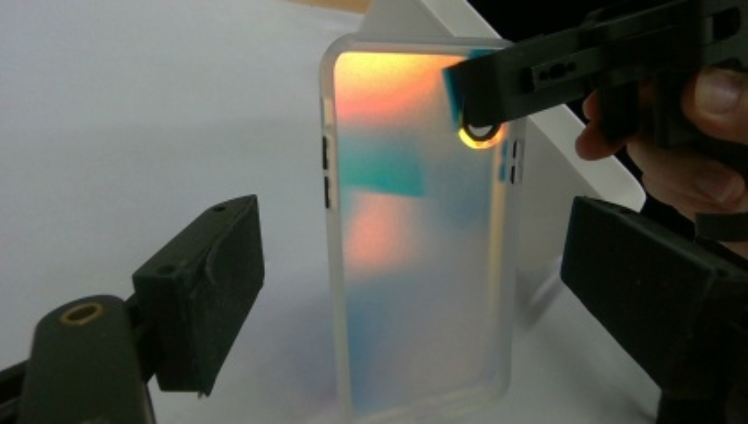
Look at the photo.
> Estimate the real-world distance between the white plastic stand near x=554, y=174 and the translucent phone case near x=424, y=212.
169 mm.
